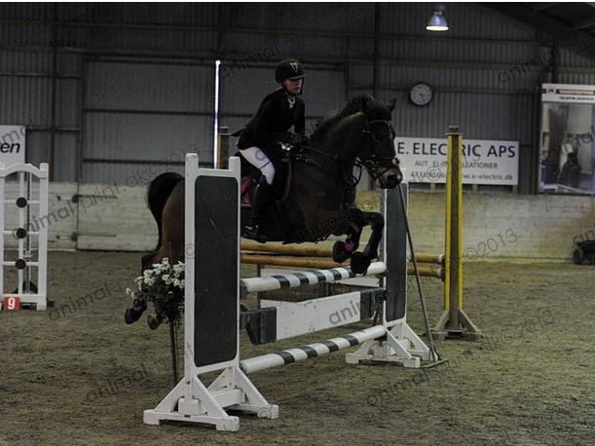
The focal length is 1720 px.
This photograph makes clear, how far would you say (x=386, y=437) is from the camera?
775cm

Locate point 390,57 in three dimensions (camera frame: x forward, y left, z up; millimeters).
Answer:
(36251, -1972, 3482)

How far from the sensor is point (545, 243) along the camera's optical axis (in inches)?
1307

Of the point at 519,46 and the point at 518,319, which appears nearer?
the point at 518,319

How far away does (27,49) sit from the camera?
115 ft

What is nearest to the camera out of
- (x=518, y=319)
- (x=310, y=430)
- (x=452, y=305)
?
(x=310, y=430)

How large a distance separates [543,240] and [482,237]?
127cm

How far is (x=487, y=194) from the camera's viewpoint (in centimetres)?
3369

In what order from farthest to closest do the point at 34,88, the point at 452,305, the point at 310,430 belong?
1. the point at 34,88
2. the point at 452,305
3. the point at 310,430

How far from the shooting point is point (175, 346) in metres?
9.41

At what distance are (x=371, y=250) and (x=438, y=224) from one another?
877 inches

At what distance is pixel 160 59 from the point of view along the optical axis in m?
35.5

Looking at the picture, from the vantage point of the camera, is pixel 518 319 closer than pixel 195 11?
Yes

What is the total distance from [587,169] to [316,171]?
25.3m

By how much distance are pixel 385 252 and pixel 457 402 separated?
107 inches

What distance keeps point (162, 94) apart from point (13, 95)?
3.03 m

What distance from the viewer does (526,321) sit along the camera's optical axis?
53.9 feet

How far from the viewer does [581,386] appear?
1043cm

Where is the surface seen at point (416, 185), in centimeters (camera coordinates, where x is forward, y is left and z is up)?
(3566, -247, 78)

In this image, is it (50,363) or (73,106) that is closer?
(50,363)

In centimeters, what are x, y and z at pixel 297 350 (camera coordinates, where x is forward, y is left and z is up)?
(941, 0, -70)

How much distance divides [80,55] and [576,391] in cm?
2626

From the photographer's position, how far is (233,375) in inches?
340
